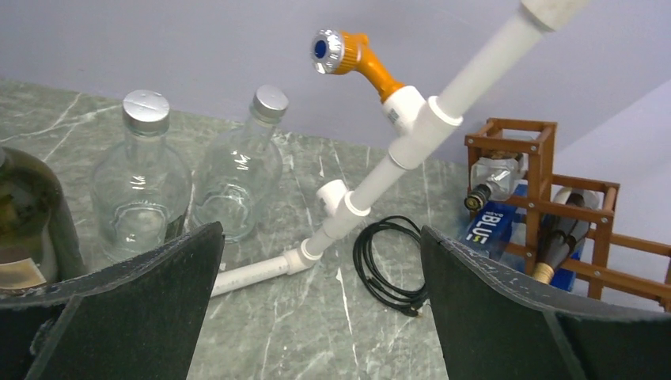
What's the left-right separation from the fingertips to the dark green wine bottle? Left 22.8 cm
Distance the end effector must still advance to draw level with the dark green wine bottle? 4.6 cm
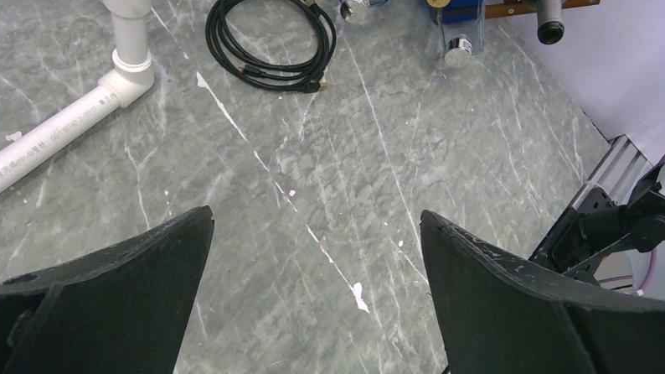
What's the left-right separation from the fingertips to the silver cap located at <356, 2>? Right 3.4 cm
Distance the end effector must still advance to draw level with the silver cap located at <356, 2>? 35.2 cm
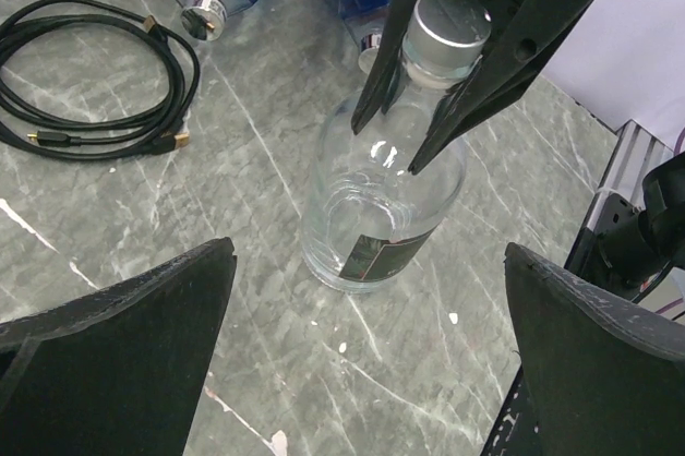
What's the left-right separation from the fingertips to the silver cap located at <447, 35>? Right 2.9 cm
Distance the end effector must still advance to draw level with the silver cap located at <447, 35>? 8.8 cm
